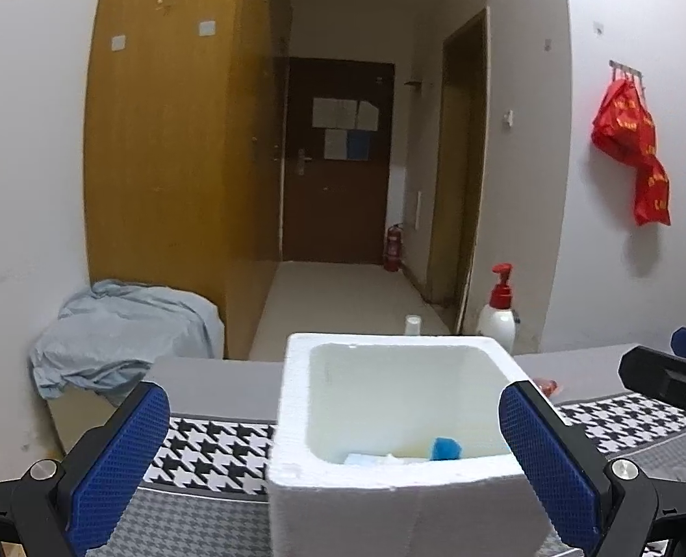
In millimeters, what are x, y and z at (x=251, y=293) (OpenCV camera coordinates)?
(-507, 82, 2173)

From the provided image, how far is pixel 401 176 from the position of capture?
3.868m

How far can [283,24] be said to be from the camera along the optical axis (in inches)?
107.48

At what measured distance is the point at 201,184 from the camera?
1332 mm

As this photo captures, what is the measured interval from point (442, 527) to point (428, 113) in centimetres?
327.2

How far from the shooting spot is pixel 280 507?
16.9 cm

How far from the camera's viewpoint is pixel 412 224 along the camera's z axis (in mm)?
3538

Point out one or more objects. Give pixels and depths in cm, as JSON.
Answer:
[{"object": "white foam box", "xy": [394, 530], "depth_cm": 17.7}, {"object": "houndstooth cloth", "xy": [212, 464], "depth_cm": 37.4}]

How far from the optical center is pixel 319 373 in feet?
1.047

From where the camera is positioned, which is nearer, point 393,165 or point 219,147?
point 219,147

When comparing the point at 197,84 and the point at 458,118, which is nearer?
the point at 197,84

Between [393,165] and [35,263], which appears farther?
[393,165]

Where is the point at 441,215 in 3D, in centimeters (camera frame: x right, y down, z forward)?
(73.3, -46.7, 289.2)

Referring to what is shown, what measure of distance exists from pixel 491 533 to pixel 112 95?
63.49 inches

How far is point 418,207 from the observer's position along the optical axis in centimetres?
334.9

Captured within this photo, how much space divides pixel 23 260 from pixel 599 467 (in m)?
1.362

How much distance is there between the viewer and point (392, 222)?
3.986m

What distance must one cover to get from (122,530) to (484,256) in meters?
2.088
